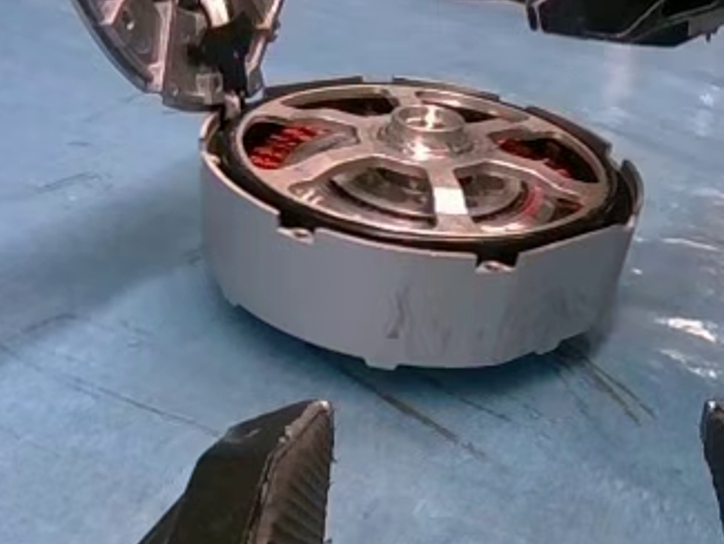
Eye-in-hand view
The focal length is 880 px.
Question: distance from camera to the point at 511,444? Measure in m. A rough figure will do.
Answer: About 0.16 m.

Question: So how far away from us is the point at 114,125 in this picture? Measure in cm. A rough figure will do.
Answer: It's about 27 cm away.

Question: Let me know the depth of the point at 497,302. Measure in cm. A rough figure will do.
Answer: 16 cm.

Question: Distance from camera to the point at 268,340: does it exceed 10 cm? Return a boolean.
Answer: True

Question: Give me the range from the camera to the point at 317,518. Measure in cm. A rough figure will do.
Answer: Its depth is about 10 cm.

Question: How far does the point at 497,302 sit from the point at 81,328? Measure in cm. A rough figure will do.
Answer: Roughly 8 cm in a straight line.

